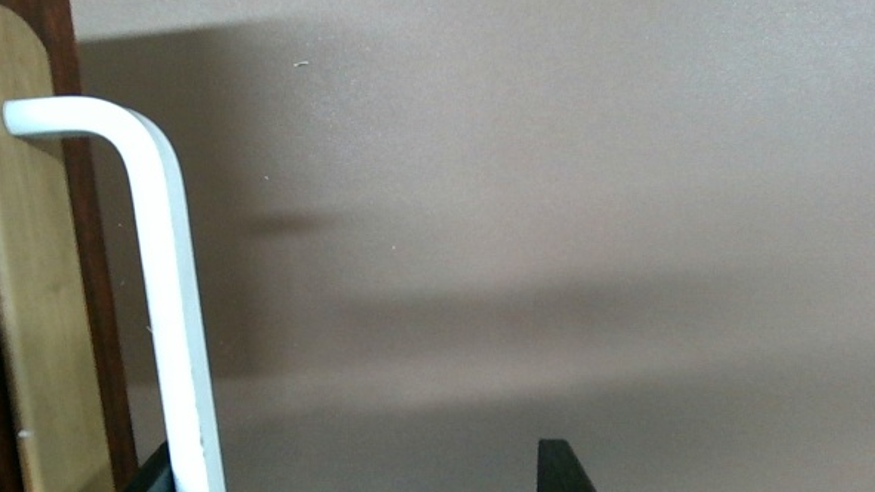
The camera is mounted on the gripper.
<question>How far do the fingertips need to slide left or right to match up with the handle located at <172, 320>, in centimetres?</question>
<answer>Left 4.1 centimetres.</answer>
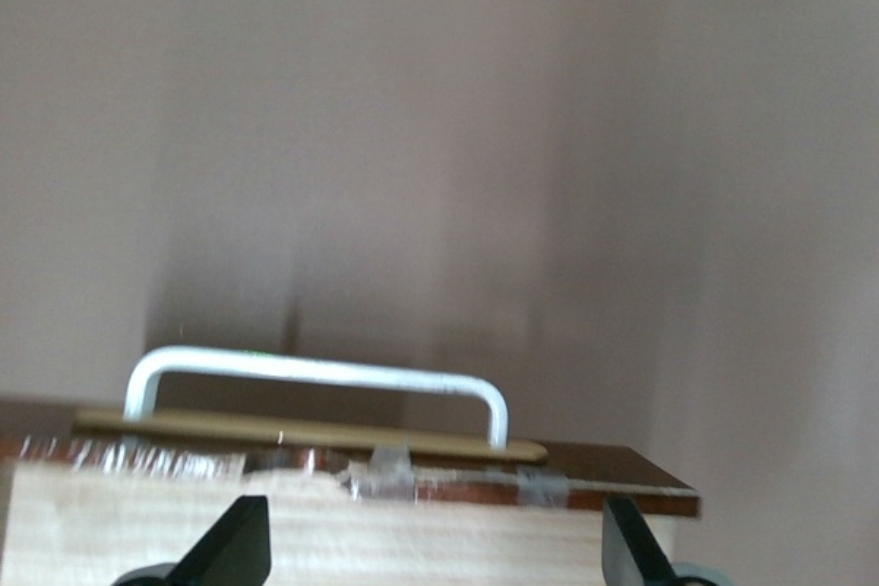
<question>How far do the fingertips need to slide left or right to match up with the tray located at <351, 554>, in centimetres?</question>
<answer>Left 5.1 centimetres.</answer>
